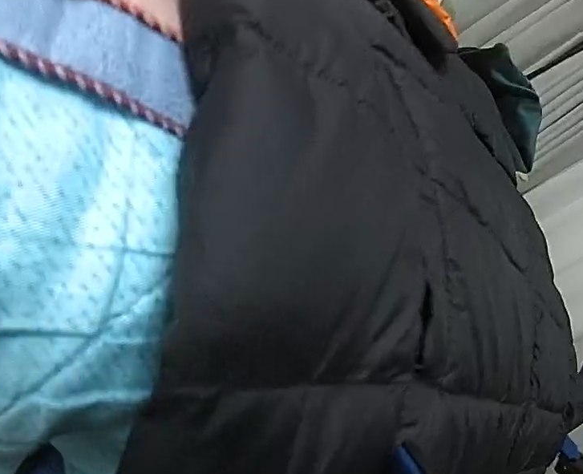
What is the depth value of the point at [164, 412]? (in centimetres)

8.5 centimeters.

Which one is less deep in the scene, the point at [2, 196] or the point at [531, 29]?

The point at [2, 196].

Camera-to-point at [250, 219] range? (in centimetres)

9.4 centimeters.

What's the distance from my viewpoint to the point at [220, 370]? (in centimetres)

8.9 centimeters.

